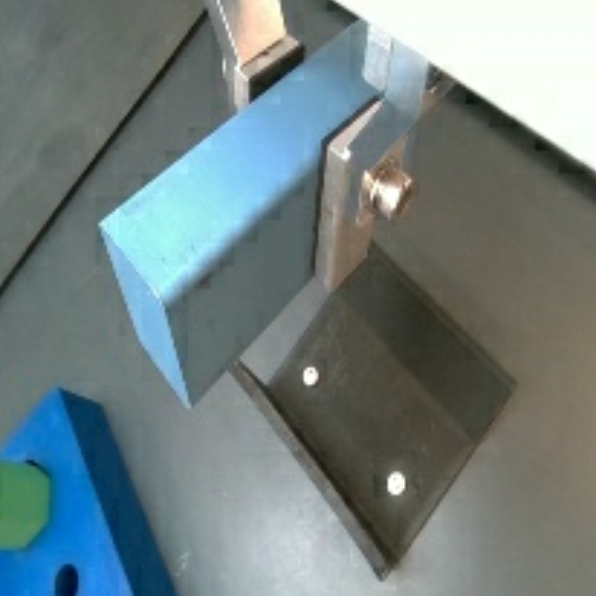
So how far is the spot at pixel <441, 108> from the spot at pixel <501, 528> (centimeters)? 22.4
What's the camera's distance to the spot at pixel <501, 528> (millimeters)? 265
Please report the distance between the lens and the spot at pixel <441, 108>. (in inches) 13.8
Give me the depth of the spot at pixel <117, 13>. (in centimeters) 40.7
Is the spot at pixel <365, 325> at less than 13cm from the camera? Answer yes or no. No
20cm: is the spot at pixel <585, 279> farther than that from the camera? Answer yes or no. Yes
